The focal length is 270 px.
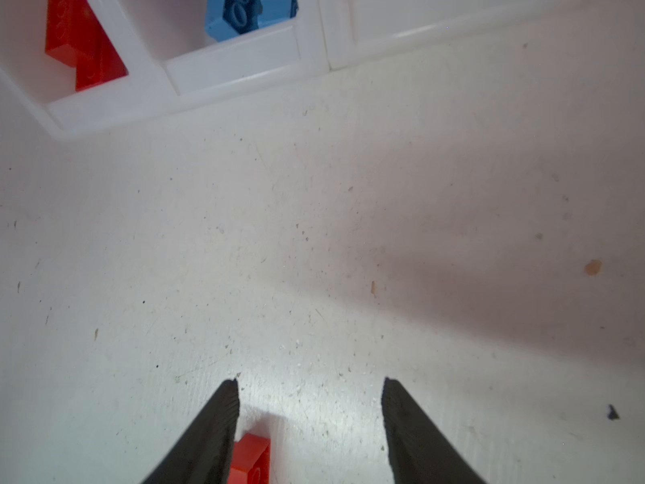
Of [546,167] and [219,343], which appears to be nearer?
[546,167]

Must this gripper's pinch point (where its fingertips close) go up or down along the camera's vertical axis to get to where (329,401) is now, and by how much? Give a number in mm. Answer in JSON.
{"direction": "down", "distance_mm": 46}

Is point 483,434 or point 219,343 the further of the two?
point 219,343

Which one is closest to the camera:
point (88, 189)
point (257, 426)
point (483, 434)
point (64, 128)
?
point (483, 434)

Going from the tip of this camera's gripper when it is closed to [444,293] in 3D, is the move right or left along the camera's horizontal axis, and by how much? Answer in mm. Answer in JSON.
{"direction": "right", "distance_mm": 78}

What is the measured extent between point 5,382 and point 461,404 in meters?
0.419

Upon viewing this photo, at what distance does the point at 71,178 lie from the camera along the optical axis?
0.832ft

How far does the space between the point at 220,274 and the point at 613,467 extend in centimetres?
23.9

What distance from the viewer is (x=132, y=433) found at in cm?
21.2

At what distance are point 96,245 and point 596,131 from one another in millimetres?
367

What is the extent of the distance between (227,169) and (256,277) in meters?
0.082

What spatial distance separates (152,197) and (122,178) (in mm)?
41

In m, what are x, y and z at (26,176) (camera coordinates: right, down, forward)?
(-0.321, -0.067, 0.273)

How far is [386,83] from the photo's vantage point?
18.0cm

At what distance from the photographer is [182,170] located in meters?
0.219

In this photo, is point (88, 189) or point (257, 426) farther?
point (88, 189)

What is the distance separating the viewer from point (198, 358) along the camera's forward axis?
0.202 metres

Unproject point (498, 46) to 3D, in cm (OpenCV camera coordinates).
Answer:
(10.3, -10.8, 16.5)

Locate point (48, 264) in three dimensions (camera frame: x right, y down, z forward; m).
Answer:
(-0.273, 0.021, 0.254)

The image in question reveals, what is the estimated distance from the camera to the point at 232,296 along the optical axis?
19.8 centimetres

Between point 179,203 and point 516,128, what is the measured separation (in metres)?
0.237

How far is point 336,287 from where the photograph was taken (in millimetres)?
179

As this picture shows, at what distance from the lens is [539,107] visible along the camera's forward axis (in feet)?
0.518

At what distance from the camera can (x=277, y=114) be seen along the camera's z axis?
20.0 centimetres

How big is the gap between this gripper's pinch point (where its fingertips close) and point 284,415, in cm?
10.7

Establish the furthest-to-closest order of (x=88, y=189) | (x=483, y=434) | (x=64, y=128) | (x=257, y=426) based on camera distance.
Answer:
(x=88, y=189), (x=64, y=128), (x=257, y=426), (x=483, y=434)

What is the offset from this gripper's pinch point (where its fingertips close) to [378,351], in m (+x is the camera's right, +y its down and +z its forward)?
(0.040, 0.013, 0.075)
